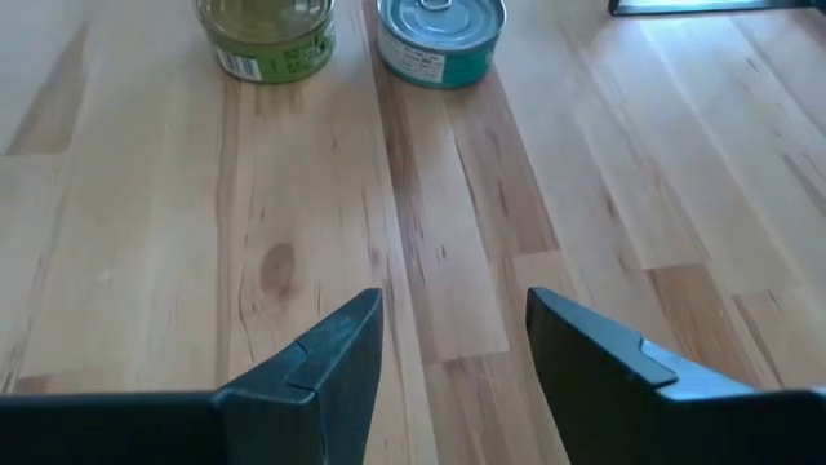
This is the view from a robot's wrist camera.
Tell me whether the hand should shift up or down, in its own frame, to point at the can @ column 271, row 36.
Up.
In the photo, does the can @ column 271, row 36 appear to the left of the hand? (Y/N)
Y.
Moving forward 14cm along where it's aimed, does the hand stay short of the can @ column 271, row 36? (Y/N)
Y.
